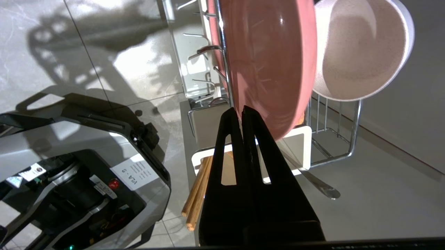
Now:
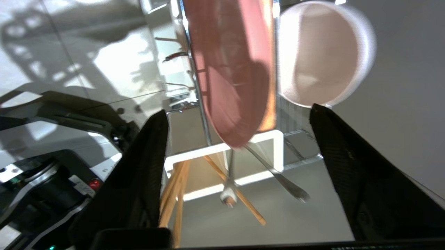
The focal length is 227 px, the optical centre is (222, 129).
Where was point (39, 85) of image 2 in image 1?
[62, 88]
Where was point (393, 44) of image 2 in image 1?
[429, 37]
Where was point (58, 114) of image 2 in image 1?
[81, 115]
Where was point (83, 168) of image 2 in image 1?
[104, 168]
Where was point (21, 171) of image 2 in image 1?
[45, 170]
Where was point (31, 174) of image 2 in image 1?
[54, 173]
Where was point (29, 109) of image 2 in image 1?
[53, 110]
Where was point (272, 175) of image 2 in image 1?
[299, 172]
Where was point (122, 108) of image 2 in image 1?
[140, 110]
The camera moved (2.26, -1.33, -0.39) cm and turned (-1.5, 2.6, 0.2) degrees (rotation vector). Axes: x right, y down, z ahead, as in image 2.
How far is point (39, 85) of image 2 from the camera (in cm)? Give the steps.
In image 1: (62, 88)
Lens distortion: small
Without the rotation = (62, 88) rotated by (1.5, -2.6, -0.2) degrees = (45, 81)
Shift in x = 45 − 39 = 6 px, too small to triangulate
Estimated depth ≈ 72.7 cm
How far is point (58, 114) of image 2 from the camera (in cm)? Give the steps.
In image 1: (81, 115)
Lens distortion: small
Without the rotation = (81, 115) rotated by (1.5, -2.6, -0.2) degrees = (66, 109)
Shift in x = 66 − 58 = 8 px, too small to triangulate
Estimated depth ≈ 59.7 cm
